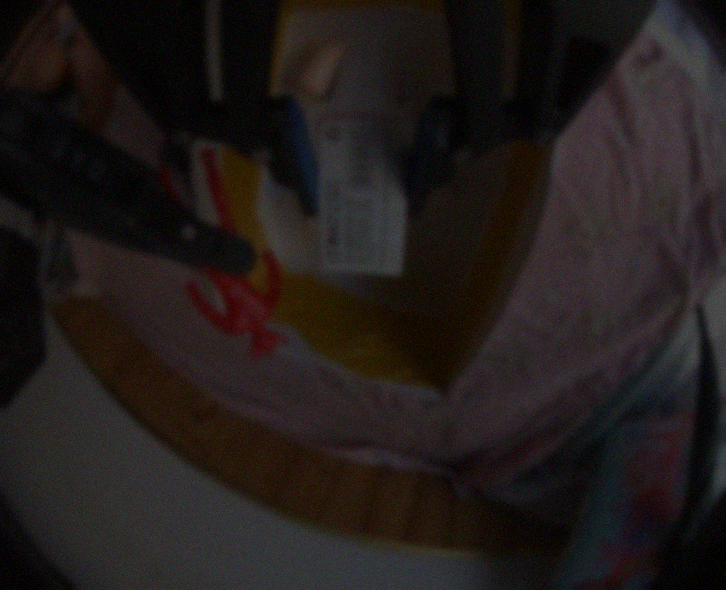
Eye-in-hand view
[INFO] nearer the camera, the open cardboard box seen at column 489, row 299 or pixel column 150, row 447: the open cardboard box seen at column 489, row 299
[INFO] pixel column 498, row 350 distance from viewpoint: 30.9cm
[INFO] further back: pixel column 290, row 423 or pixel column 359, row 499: pixel column 290, row 423
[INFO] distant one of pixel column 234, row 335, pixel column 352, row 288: pixel column 234, row 335
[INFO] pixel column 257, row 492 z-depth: 40.3cm
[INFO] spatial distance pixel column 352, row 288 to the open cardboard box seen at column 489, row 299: 17.0cm
